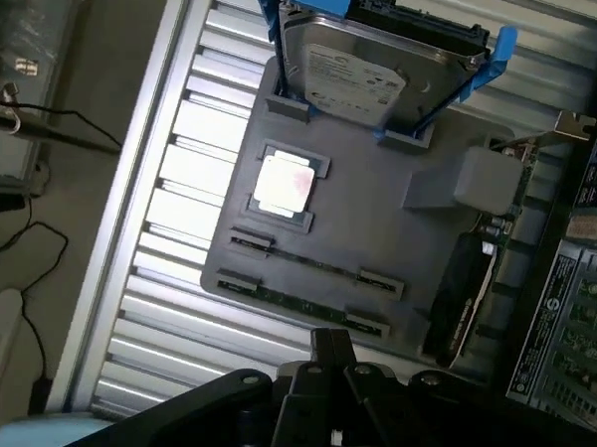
Operator: How far into the scene is the ram at x=298, y=302, counting from the camera?
A. 23 centimetres
B. 33 centimetres
C. 17 centimetres
Robot: B
Operator: How far into the scene is the expansion card at x=470, y=279, counting from the camera?
A. 223 centimetres
B. 53 centimetres
C. 109 centimetres
D. 26 centimetres
Robot: D
Operator: How far into the scene is the processor chip at x=285, y=184, counting from the camera?
A. 44 centimetres
B. 31 centimetres
Robot: B
Operator: How far into the scene is the tray at x=380, y=228, counting from the camera?
A. 103 centimetres
B. 58 centimetres
C. 32 centimetres
D. 182 centimetres
Robot: C
Operator: How far into the scene is the silver hard drive at x=364, y=74, counting from the camera?
A. 42 centimetres
B. 22 centimetres
Robot: B
Operator: How far into the scene is pixel x=534, y=283, counting from the camera?
A. 101 centimetres
B. 57 centimetres
C. 32 centimetres
Robot: C
